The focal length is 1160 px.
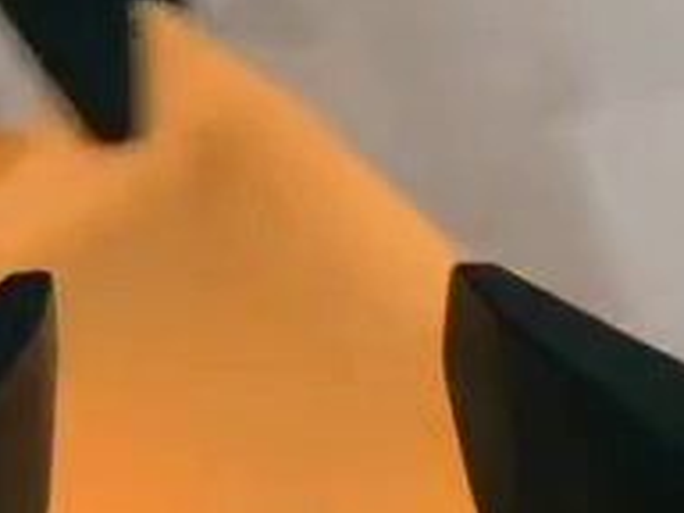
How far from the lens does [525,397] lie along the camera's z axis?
0.308 feet

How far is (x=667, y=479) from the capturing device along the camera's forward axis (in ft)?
0.249

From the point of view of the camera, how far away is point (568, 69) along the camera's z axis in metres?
0.336

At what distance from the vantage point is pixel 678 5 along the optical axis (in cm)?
33.7

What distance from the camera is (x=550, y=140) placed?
1.073ft

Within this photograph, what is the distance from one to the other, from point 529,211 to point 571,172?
0.051 feet

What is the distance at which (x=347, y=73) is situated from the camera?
0.353m

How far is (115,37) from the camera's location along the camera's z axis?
16.6 centimetres

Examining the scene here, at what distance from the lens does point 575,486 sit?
88 mm

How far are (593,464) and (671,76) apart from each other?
26.0 centimetres

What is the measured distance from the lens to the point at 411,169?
333 millimetres

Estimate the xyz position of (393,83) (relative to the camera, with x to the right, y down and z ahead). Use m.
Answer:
(0.014, -0.051, 0.347)

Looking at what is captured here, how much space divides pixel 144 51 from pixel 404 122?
174 millimetres

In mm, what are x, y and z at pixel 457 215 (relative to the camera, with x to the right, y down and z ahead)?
(30, -12, 324)

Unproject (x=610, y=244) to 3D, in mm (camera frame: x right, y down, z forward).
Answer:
(66, -4, 310)
